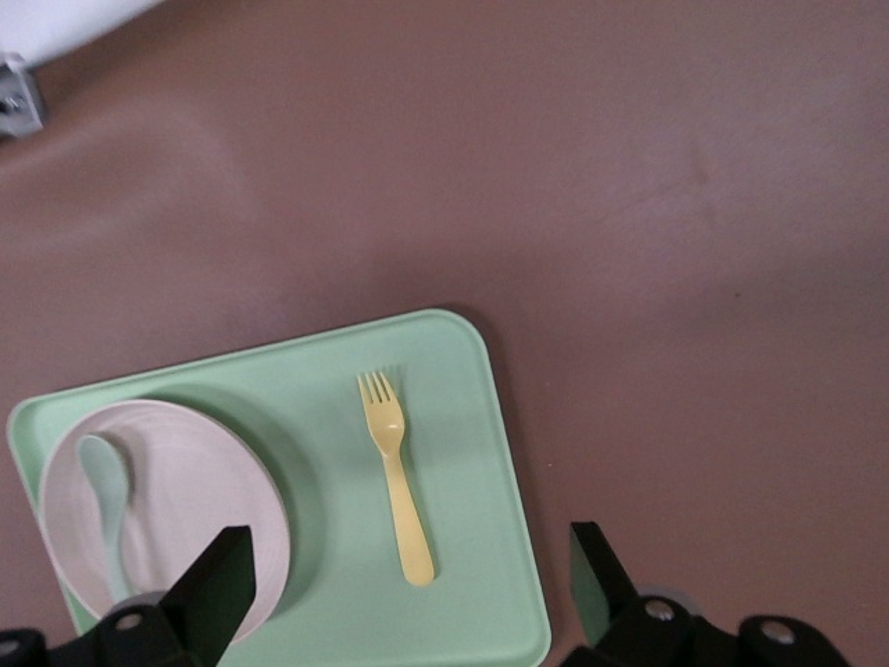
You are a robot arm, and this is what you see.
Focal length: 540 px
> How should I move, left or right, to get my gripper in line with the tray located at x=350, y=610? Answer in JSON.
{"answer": "left"}
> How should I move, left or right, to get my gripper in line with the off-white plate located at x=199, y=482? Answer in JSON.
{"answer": "left"}
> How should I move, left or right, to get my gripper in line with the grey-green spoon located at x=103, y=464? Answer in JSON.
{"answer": "left"}
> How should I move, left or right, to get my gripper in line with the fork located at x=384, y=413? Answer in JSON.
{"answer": "left"}
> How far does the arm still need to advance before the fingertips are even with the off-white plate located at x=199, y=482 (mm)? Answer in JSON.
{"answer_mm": 225}
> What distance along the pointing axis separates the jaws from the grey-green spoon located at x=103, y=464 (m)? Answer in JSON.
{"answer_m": 0.228}
